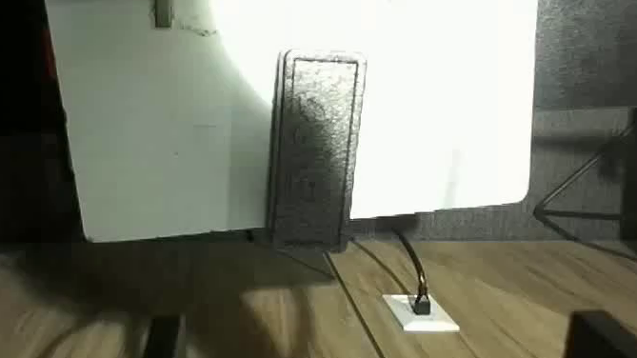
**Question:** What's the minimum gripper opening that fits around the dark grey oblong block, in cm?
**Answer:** 5.5cm.

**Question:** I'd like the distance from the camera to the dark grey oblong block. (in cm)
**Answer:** 44.9cm.

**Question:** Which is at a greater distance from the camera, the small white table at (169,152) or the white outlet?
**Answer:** The white outlet.

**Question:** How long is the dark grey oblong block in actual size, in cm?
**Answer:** 12.3cm.

